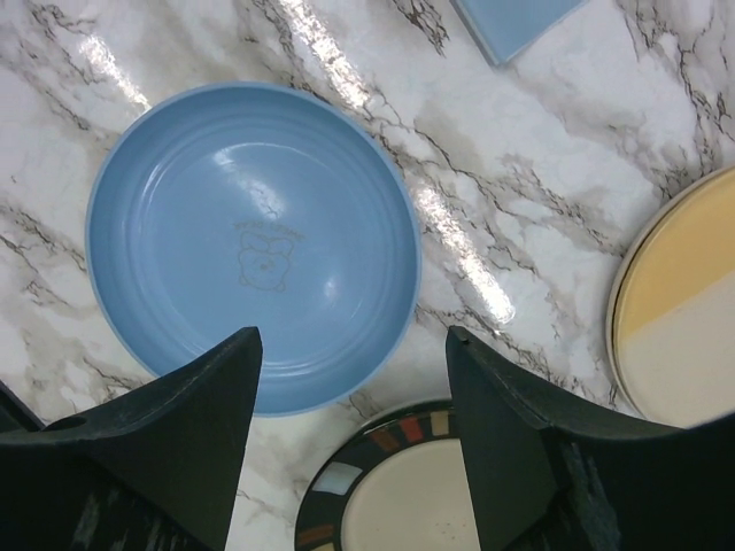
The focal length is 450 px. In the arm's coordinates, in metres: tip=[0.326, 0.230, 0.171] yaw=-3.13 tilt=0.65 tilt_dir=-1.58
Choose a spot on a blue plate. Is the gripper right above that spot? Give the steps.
Blue plate: at (246, 207)
Going straight down, the gripper lands at: (357, 261)
Gap right in the image: about -0.068 m
Gap up in the image: about 0.034 m
Image right, in the arm's axes = (cos(yaw), sin(yaw)) = (cos(-3.13), sin(-3.13)) = (-1.000, -0.012)
Image up, in the arm's axes = (-sin(yaw), cos(yaw)) = (0.012, -1.000)
Move = gap right * image right + gap up * image up = -0.068 * (-1.000, -0.012) + 0.034 * (0.012, -1.000) = (0.068, -0.033) m
Target = tip + move = (0.326, 0.230) + (0.068, -0.033) = (0.394, 0.197) m
Distance to move = sqrt(0.068^2 + (-0.033)^2) = 0.076 m
Lined up (within 0.02 m)? 0.076 >= 0.02, so no
